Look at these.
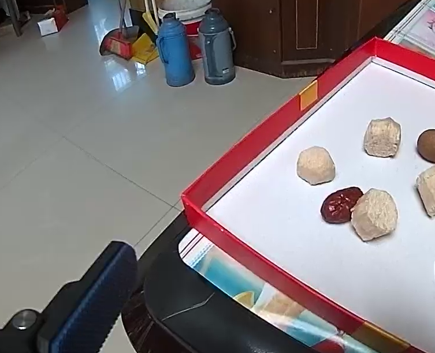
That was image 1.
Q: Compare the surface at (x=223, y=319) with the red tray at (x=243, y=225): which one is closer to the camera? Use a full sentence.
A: Of the surface at (x=223, y=319) and the red tray at (x=243, y=225), the shallower in depth is the surface at (x=223, y=319).
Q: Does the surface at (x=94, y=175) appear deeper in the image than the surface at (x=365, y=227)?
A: Yes
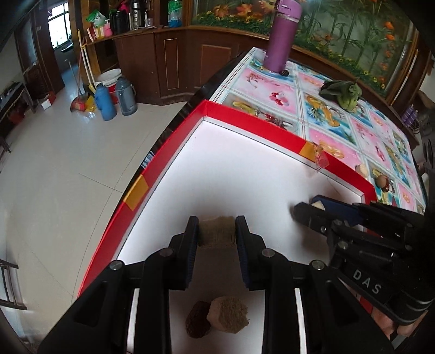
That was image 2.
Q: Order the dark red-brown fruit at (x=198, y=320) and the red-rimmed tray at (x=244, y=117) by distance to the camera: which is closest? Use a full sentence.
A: From the camera's viewpoint, the closer of the dark red-brown fruit at (x=198, y=320) and the red-rimmed tray at (x=244, y=117) is the dark red-brown fruit.
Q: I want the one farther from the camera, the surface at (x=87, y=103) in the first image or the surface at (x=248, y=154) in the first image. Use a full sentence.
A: Between the surface at (x=87, y=103) in the first image and the surface at (x=248, y=154) in the first image, the one lying at greater depth is the surface at (x=87, y=103) in the first image.
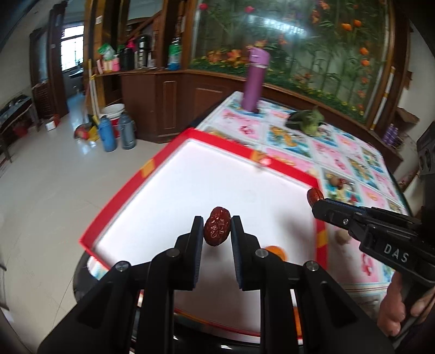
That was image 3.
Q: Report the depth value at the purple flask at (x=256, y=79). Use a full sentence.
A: From the lens, the purple flask at (x=256, y=79) is about 44.7 centimeters away.
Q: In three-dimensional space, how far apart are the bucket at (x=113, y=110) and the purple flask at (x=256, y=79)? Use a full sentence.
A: Measured in 3D, the distance from the bucket at (x=113, y=110) to the purple flask at (x=256, y=79) is 158.4 centimeters.
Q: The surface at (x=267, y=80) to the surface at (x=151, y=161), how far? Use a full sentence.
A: Measured in 3D, the distance from the surface at (x=267, y=80) to the surface at (x=151, y=161) is 131.8 centimeters.
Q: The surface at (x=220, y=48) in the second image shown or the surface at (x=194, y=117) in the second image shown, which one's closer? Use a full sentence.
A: Between the surface at (x=194, y=117) in the second image shown and the surface at (x=220, y=48) in the second image shown, the one closer to the camera is the surface at (x=194, y=117) in the second image shown.
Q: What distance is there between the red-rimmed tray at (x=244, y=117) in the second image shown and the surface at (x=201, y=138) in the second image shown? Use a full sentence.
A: Measured point to point, the red-rimmed tray at (x=244, y=117) in the second image shown and the surface at (x=201, y=138) in the second image shown are 5.2 centimeters apart.
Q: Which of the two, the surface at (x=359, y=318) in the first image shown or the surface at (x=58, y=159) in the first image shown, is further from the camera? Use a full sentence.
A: For the surface at (x=359, y=318) in the first image shown versus the surface at (x=58, y=159) in the first image shown, the deeper object is the surface at (x=58, y=159) in the first image shown.
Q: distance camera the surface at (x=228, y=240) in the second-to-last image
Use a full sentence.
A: The photo places the surface at (x=228, y=240) in the second-to-last image at a depth of 11.2 centimeters.
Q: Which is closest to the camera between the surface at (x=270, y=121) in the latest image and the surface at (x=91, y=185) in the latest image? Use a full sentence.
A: The nearer to the camera, of the surface at (x=270, y=121) in the latest image and the surface at (x=91, y=185) in the latest image, is the surface at (x=270, y=121) in the latest image.
